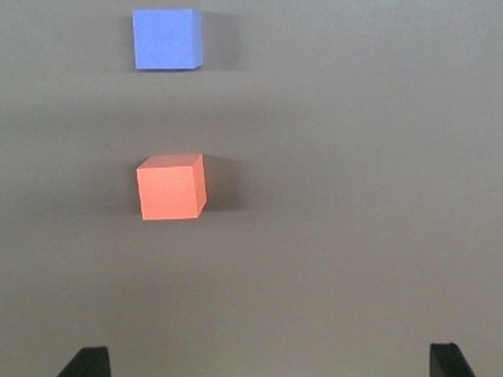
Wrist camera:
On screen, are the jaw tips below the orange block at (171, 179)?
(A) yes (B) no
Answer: (A) yes
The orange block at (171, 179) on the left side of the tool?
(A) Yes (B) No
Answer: (A) Yes
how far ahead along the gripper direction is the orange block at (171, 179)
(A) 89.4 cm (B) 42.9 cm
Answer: (B) 42.9 cm
